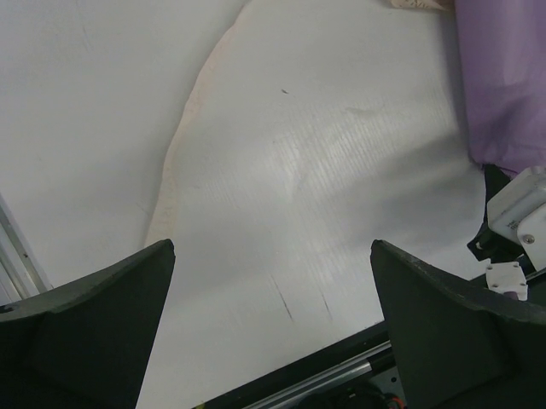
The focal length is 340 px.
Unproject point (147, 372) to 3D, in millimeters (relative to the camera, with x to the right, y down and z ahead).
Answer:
(-135, 173, 351)

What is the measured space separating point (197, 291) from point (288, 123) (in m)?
0.196

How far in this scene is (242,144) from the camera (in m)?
0.334

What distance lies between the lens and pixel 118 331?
3.84 inches

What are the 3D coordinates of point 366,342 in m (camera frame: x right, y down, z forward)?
(0.103, 0.150, 0.375)

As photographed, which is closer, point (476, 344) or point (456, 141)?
point (476, 344)

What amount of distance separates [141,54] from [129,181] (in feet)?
0.397

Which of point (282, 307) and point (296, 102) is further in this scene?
point (282, 307)

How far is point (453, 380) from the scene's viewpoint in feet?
0.265

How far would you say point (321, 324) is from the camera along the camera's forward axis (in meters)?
0.366

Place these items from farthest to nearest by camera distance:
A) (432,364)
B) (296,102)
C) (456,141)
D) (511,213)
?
(456,141)
(296,102)
(511,213)
(432,364)

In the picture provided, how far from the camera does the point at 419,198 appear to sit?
1.180ft

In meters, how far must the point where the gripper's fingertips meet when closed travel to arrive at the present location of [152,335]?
0.059

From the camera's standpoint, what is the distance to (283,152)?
33.9 centimetres

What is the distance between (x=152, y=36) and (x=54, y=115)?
119 mm

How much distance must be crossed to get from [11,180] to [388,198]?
37.4 centimetres

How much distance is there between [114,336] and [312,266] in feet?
0.903

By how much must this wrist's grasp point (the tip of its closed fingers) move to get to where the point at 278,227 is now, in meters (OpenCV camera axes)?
(0.005, 0.002, 0.198)

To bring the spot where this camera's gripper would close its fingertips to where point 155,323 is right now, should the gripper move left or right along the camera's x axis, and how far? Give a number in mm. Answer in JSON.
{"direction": "left", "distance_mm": 44}

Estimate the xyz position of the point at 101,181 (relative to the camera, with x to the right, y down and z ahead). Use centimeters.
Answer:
(-16.8, -2.8, 32.3)

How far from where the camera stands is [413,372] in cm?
10.4

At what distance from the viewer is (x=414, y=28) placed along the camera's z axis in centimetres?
33.7

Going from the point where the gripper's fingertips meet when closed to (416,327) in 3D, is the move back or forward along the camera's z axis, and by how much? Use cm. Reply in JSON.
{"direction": "back", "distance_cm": 4.8}

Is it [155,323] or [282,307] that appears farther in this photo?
[282,307]

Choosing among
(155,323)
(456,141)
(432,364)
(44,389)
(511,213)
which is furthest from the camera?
(456,141)

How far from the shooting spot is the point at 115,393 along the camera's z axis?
9.6 centimetres

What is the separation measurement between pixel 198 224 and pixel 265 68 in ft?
0.553
